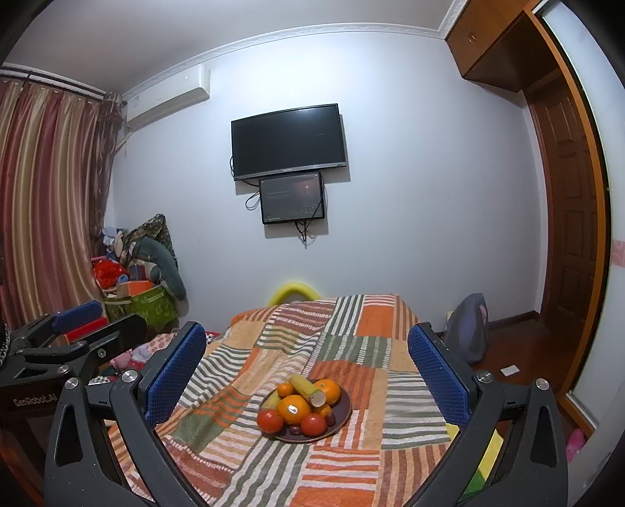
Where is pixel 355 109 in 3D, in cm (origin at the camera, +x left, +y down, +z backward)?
(-33.0, -99.7, -136.7)

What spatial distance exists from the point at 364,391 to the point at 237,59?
2.202 m

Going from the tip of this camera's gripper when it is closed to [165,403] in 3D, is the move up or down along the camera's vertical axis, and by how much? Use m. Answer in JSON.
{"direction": "down", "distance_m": 0.023}

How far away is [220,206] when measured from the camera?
1590 mm

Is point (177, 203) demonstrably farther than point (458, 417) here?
Yes

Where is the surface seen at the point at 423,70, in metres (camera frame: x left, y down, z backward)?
(-0.879, -1.403, -1.227)

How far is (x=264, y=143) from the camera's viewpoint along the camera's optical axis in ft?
4.628

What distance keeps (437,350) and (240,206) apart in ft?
5.293

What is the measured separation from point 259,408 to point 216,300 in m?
1.380

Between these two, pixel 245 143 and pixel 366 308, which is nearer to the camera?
pixel 366 308

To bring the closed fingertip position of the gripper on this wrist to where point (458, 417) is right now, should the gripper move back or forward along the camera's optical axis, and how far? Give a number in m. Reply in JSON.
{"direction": "back", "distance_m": 0.064}

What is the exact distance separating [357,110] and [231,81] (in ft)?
3.255

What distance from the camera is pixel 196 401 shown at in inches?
17.57

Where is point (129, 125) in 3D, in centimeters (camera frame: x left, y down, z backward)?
(161.0, -121.6, -151.2)

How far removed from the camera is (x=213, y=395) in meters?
0.492

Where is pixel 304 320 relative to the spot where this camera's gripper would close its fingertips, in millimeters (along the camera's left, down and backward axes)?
(4, 175, -675)

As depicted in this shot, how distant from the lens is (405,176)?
140.2 cm

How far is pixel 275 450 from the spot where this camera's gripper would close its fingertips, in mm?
364

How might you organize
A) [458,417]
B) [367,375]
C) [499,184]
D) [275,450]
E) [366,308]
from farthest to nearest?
1. [499,184]
2. [366,308]
3. [367,375]
4. [275,450]
5. [458,417]

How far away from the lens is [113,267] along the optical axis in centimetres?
140.3

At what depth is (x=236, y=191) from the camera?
5.116 feet

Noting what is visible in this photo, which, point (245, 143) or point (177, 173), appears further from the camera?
point (177, 173)

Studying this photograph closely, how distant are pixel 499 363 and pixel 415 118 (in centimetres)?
175.4

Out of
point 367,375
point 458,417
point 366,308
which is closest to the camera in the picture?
point 458,417

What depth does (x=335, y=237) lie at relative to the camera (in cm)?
152.9

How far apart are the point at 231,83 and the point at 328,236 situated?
4.600 feet

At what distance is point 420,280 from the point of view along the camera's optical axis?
1.499 m
